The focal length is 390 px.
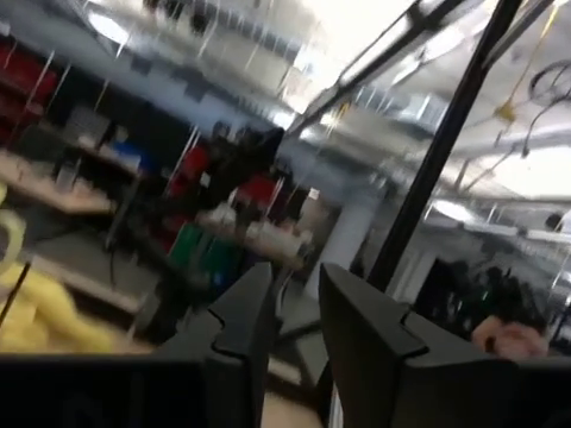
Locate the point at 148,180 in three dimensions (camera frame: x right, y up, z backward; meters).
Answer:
(-1.628, 0.400, -4.479)

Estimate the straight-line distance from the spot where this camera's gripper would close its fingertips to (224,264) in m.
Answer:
3.055

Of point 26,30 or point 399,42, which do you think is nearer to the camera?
point 399,42

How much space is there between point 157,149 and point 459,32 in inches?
130.89

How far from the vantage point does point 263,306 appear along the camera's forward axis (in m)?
0.078

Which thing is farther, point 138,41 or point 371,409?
point 138,41

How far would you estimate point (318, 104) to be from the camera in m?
4.137

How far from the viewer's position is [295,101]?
4.598m

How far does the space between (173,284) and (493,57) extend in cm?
84.5

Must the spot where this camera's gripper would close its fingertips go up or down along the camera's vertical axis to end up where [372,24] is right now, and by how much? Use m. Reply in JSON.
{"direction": "up", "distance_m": 1.662}

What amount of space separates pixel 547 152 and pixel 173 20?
4310mm

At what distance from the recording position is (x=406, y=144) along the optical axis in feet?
16.596

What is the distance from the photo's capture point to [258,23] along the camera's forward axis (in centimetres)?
406.3

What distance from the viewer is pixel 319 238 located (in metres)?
5.217

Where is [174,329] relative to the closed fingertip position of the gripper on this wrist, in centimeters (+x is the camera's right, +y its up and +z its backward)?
(-23.1, -21.6, -65.9)

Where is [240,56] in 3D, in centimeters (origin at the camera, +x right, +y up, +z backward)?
(-52.4, 183.4, -446.7)

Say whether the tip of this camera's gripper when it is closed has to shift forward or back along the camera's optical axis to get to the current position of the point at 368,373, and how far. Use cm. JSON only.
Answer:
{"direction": "back", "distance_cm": 3.7}

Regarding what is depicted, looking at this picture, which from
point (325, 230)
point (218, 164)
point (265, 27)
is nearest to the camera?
point (218, 164)

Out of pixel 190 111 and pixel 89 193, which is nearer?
pixel 89 193

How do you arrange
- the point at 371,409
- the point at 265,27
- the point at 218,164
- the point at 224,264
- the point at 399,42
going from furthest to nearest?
the point at 265,27
the point at 224,264
the point at 399,42
the point at 218,164
the point at 371,409

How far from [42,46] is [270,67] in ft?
8.604

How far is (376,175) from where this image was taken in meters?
5.262

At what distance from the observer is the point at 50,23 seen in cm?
428.0

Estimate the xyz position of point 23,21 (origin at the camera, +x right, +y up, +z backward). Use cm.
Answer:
(-296.9, 217.5, -419.0)

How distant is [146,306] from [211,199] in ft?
0.840

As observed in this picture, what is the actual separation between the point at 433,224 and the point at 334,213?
4.443ft

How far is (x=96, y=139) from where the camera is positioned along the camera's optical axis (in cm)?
435.9
